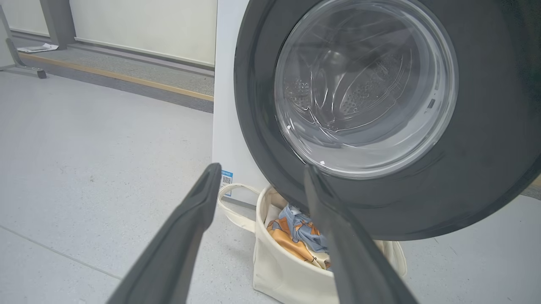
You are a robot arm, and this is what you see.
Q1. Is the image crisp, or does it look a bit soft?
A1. It looks a bit soft and hazy, though the main things are still easy to make out.

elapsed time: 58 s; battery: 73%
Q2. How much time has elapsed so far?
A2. The elapsed time is 58 s.

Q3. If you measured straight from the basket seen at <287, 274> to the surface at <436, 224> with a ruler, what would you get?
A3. 294 millimeters

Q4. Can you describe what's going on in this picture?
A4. A two-fingered gripper reaches toward a pale fabric bag or basket holding blue and orange cloth items. Behind it is a white appliance with a large round dark-rimmed door and a clear glass center, standing on a light grey floor. A pale wall or set of panels with a low ledge runs along the back.

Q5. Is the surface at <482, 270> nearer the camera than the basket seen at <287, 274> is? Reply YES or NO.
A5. NO

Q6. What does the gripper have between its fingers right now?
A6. Nothing that I can see

